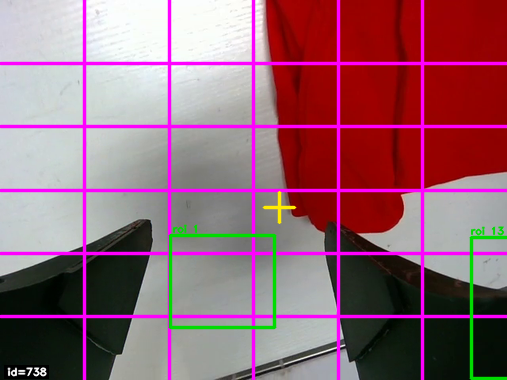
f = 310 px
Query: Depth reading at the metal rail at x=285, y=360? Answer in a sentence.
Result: The range from the camera to the metal rail at x=285, y=360 is 0.33 m.
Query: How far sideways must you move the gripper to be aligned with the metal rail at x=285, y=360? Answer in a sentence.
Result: Centering the tool tip on the metal rail at x=285, y=360 calls for a sideways translation of 0.05 m right.
